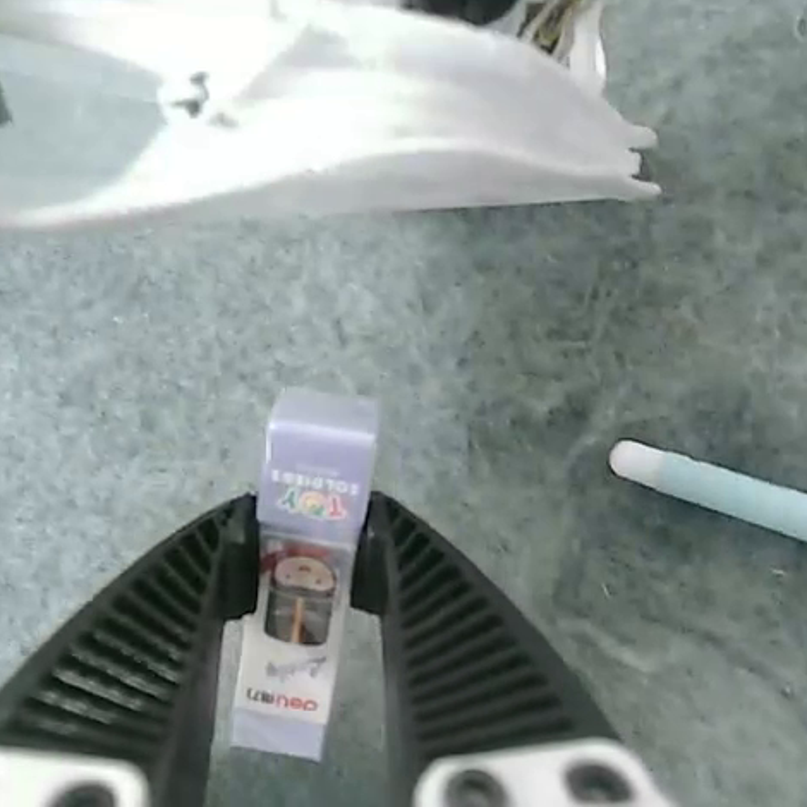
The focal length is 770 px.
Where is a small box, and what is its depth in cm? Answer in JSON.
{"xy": [318, 449], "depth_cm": 12.1}
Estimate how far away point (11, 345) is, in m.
0.39
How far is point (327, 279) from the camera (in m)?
0.31
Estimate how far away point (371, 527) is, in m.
0.12
